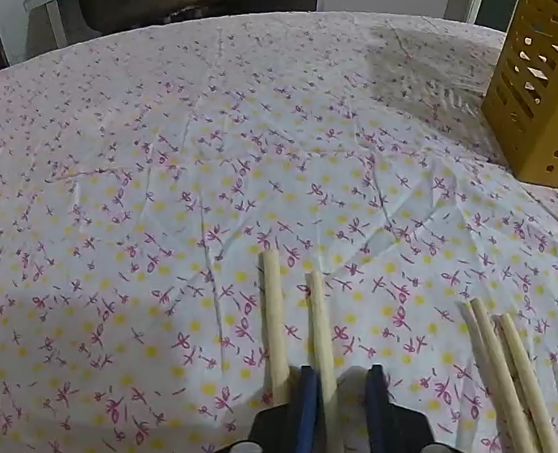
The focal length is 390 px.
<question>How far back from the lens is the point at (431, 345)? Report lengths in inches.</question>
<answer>Looks like 4.8 inches.</answer>
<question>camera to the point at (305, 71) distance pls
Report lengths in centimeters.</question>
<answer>Maybe 23.4 centimeters.</answer>
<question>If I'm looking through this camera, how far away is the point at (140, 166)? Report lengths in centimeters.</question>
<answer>18.1 centimeters.</answer>
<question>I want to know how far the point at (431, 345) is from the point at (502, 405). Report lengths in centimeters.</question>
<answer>3.3 centimeters or so.</answer>
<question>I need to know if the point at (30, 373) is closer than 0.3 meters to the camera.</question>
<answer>Yes.</answer>
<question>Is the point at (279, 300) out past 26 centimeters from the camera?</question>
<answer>No.</answer>
